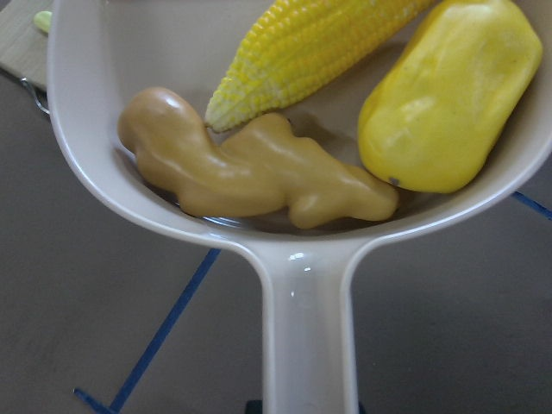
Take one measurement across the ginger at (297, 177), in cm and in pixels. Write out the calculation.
True size ≈ 12.0 cm
Opposite edges: (119, 138), (396, 200)
Size in the image = √((396 − 119)² + (200 − 138)²) = 284 px
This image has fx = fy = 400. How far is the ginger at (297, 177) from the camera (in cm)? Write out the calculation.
Depth = focal length × true size / size in the image = 400 × 12.0 / 284 = 16.9 cm
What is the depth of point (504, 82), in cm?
15.6
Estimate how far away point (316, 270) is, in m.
0.127
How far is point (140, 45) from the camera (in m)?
0.205
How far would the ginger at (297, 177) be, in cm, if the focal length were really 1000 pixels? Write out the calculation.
Depth = focal length × true size / size in the image = 1000 × 12.0 / 284 = 42.3 cm
